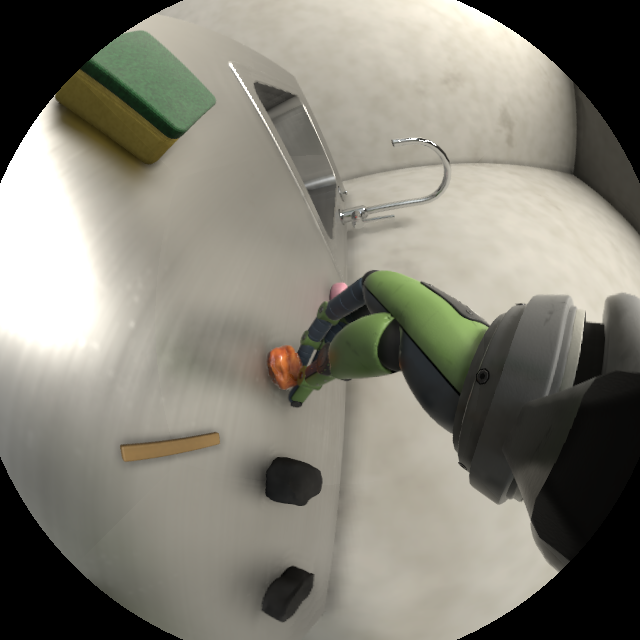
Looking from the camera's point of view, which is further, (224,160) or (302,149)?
(302,149)

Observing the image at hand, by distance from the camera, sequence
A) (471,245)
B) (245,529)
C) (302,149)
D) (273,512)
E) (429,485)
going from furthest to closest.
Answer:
1. (302,149)
2. (471,245)
3. (429,485)
4. (273,512)
5. (245,529)

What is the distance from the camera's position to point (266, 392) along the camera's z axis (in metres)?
0.156

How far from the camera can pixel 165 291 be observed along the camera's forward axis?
0.086 metres

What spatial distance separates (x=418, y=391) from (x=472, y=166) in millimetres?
1332

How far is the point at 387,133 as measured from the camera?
0.726 m

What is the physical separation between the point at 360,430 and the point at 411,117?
50.87 inches

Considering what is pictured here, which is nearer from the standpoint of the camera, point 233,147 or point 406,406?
point 233,147

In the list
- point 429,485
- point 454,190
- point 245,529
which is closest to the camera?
point 245,529

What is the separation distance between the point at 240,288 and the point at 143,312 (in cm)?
7.8

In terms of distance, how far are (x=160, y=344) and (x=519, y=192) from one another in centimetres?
115.8

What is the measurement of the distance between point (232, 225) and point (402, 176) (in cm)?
104.5

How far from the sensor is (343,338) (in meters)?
0.098

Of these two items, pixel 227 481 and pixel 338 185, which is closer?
pixel 227 481

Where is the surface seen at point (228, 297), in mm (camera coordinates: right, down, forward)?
(-62, -15, 132)

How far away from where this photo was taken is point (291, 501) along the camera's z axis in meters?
0.113

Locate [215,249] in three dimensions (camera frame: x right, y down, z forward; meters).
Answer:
(-0.070, -0.047, 0.123)

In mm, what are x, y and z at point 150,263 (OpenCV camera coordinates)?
(-84, -28, 78)

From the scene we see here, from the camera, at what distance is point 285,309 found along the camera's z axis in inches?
8.08

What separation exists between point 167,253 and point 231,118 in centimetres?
17.9

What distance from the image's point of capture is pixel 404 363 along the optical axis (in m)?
0.069

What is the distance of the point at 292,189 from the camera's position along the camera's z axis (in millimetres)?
263

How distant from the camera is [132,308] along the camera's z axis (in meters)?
0.068
